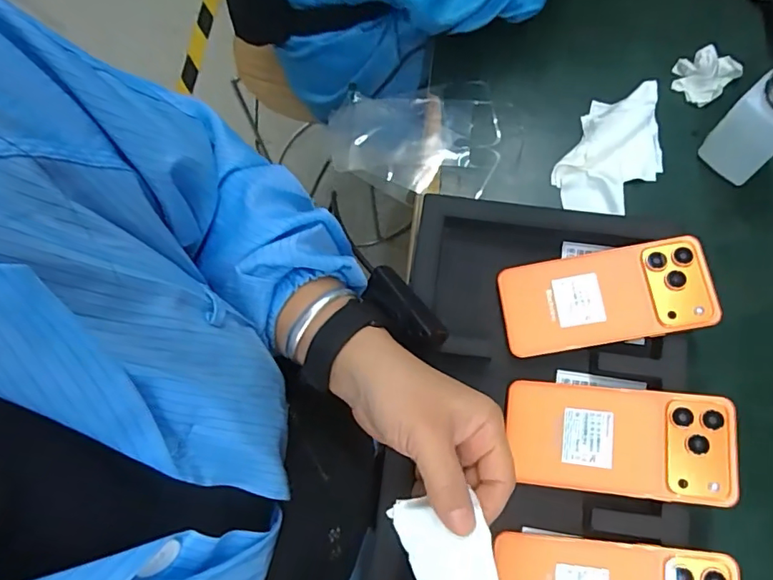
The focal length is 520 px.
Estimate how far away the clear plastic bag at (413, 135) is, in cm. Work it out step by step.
Edge pixels: (328, 145), (501, 140)
True size across the view ≈ 16.2 cm
Size in pixels = √((501 − 328)² + (145 − 140)²) = 173 px
Depth = focal length × true size / size in pixels = 520 × 16.2 / 173 = 48.7 cm
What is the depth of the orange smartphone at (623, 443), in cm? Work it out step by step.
Edge pixels: (507, 431), (737, 453)
True size across the view ≈ 16.9 cm
Size in pixels = √((737 − 507)² + (453 − 431)²) = 231 px
Depth = focal length × true size / size in pixels = 520 × 16.9 / 231 = 38.0 cm
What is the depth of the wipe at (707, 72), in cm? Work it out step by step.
Edge pixels: (686, 102), (733, 58)
True size across the view ≈ 6.2 cm
Size in pixels = √((733 − 686)² + (102 − 58)²) = 64 px
Depth = focal length × true size / size in pixels = 520 × 6.2 / 64 = 50.4 cm
